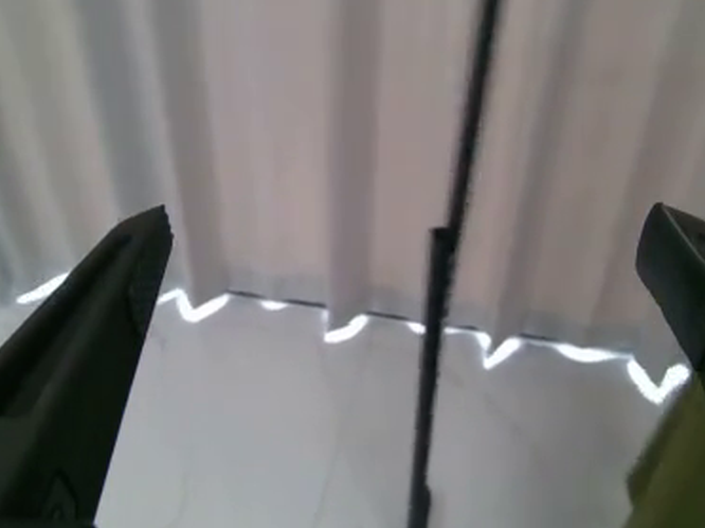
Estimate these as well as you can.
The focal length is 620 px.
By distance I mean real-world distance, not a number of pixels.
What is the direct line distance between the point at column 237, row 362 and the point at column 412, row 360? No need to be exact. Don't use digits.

forty-four centimetres

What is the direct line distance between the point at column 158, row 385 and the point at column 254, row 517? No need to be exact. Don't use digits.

forty-four centimetres

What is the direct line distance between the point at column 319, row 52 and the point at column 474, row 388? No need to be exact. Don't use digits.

eighty-six centimetres

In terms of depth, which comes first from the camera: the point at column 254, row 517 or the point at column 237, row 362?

the point at column 254, row 517

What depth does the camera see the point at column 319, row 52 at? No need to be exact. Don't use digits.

one hundred twenty-seven centimetres

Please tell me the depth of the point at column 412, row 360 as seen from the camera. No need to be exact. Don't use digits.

one hundred fifty-five centimetres

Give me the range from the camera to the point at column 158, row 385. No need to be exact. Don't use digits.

one hundred forty-nine centimetres

